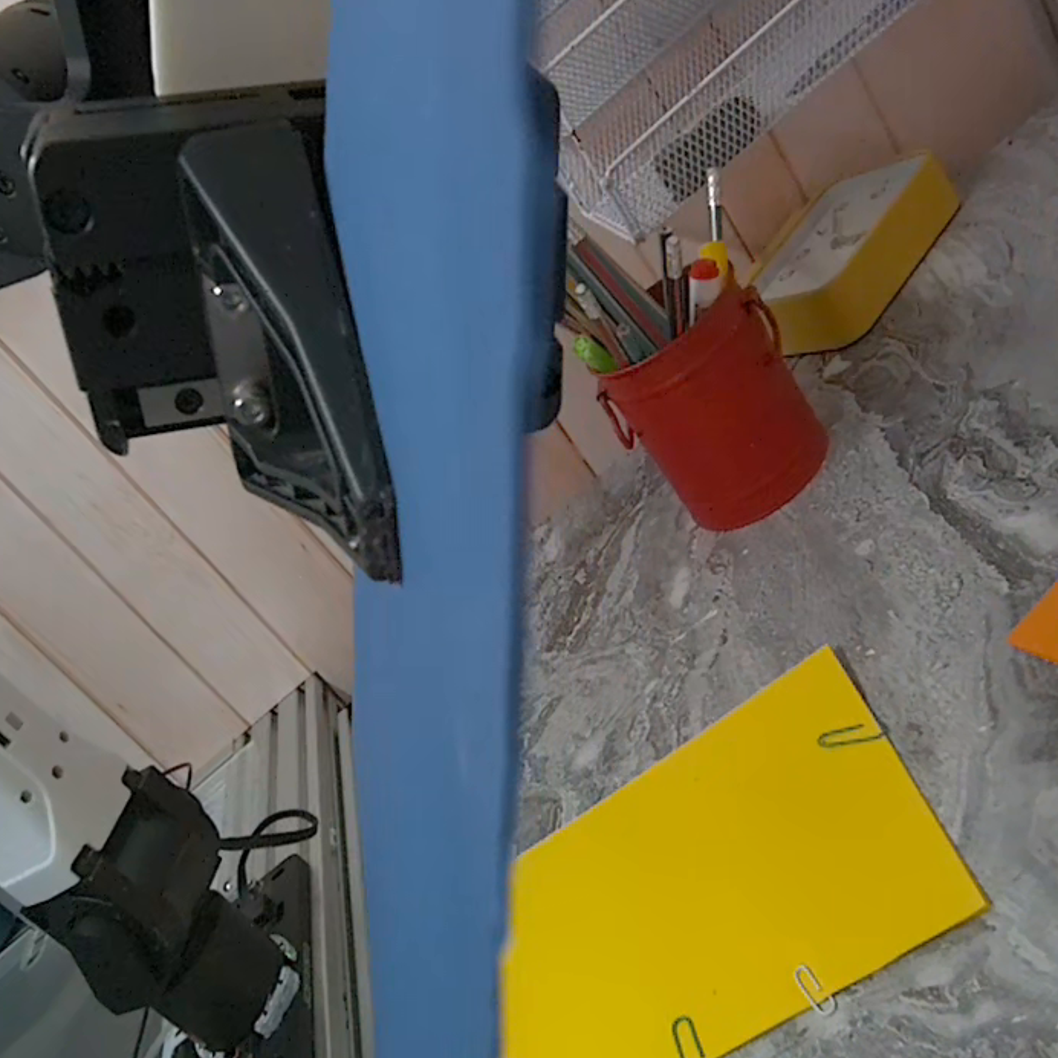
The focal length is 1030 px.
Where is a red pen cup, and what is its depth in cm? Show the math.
Pixel: (710, 407)
Opposite edges: (671, 342), (787, 502)
Apparent size = √((787 − 671)² + (502 − 342)²) = 198 px
Actual size ≈ 11.3 cm
Depth = focal length × actual size / apparent size = 1030 × 11.3 / 198 = 58.8 cm
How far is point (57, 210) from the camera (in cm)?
17.6
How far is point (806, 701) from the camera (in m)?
0.47
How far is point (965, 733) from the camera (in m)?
0.41
